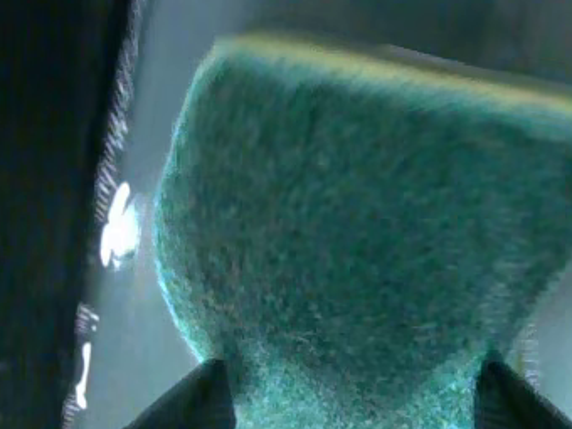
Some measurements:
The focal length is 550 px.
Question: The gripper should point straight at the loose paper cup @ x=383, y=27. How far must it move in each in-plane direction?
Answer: I don't see the loose paper cup anywhere in the frame.

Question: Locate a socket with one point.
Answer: I'd need a view that shows the socket, and this one doesn't.

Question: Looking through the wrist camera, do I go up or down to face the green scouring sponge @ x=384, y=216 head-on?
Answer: Seen from the hand camera, aiming at the green scouring sponge @ x=384, y=216 calls for a shift up.

